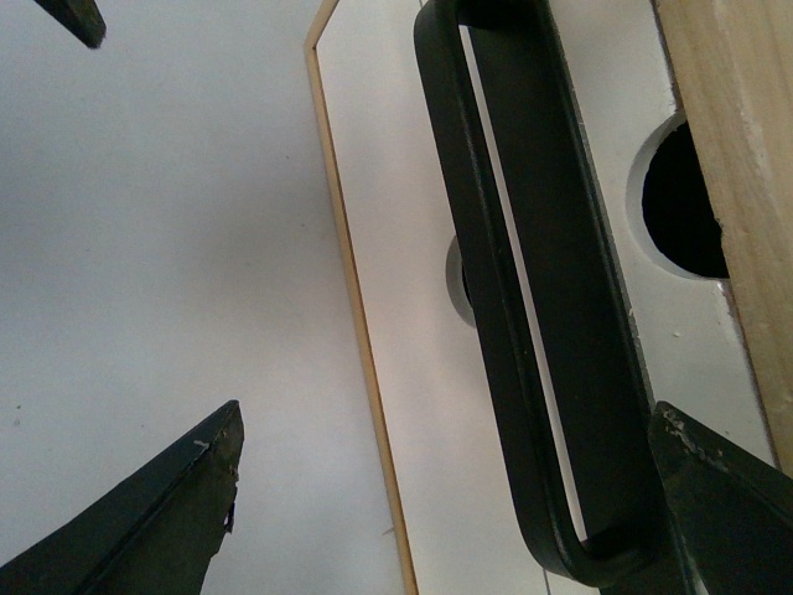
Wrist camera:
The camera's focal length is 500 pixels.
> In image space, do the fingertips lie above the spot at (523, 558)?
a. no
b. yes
b
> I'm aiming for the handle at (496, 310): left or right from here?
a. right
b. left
a
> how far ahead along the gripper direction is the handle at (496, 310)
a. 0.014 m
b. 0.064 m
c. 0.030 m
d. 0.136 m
c
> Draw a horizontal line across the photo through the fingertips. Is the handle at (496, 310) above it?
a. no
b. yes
b
